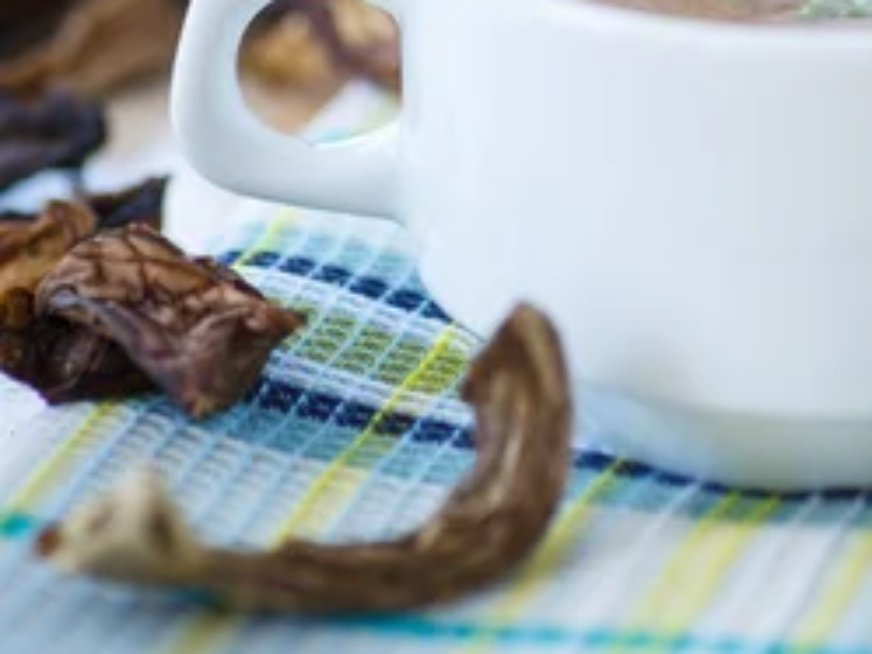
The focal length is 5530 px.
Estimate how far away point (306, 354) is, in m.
0.68
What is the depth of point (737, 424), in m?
0.64
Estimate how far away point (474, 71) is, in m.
0.64
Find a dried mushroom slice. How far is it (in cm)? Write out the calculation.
Location: (362, 568)
Edges: (61, 568), (565, 449)
Apparent size = √((565 − 61)² + (568 − 449)²) = 518 px
Real size ≈ 5.9 cm
Depth = focal length × real size ÷ apparent size = 5530 × 5.9 ÷ 518 = 63.0 cm
